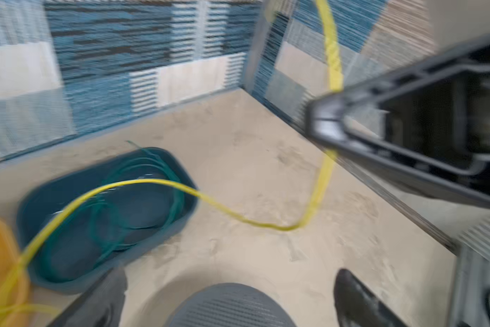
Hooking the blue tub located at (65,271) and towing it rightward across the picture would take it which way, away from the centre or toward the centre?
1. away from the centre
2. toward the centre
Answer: 2
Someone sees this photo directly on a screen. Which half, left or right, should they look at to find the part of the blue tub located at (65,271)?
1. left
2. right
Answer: 1
